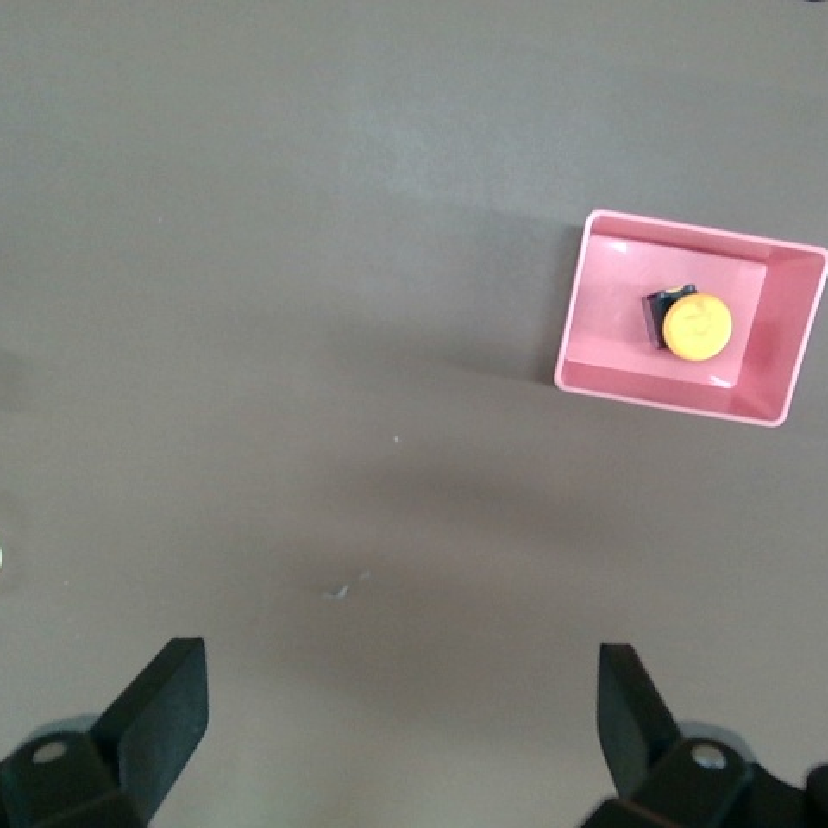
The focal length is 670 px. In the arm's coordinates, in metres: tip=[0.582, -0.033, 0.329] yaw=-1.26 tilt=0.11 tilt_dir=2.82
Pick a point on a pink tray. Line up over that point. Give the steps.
Pink tray: pixel (768, 280)
Spot straight below the gripper: (463, 403)
Gap right in the image ≈ 0.209 m
Gap up in the image ≈ 0.087 m
Image right, in the arm's axes = (cos(yaw), sin(yaw)) = (cos(-1.26), sin(-1.26)) = (0.306, -0.952)
Image up, in the arm's axes = (-sin(yaw), cos(yaw)) = (0.952, 0.306)
Move = gap right × image right + gap up × image up = 0.209 × (0.306, -0.952) + 0.087 × (0.952, 0.306) = (0.147, -0.172) m
New position = tip + move = (0.582, -0.033) + (0.147, -0.172) = (0.729, -0.205) m
Distance to move = √(0.147² + (-0.172)²) = 0.226 m
Lined up before moving (within 0.02 m)? 0.226 ≥ 0.02, so no
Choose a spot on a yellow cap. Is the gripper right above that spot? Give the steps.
Yellow cap: pixel (699, 319)
Spot straight below the gripper: (463, 403)
Gap right in the image ≈ 0.141 m
Gap up in the image ≈ 0.066 m
Image right, in the arm's axes = (cos(yaw), sin(yaw)) = (cos(-1.26), sin(-1.26)) = (0.306, -0.952)
Image up, in the arm's axes = (-sin(yaw), cos(yaw)) = (0.952, 0.306)
Move = gap right × image right + gap up × image up = 0.141 × (0.306, -0.952) + 0.066 × (0.952, 0.306) = (0.106, -0.114) m
New position = tip + move = (0.582, -0.033) + (0.106, -0.114) = (0.688, -0.147) m
Distance to move = √(0.106² + (-0.114)²) = 0.156 m
Lined up (within 0.02 m)? 0.156 ≥ 0.02, so no
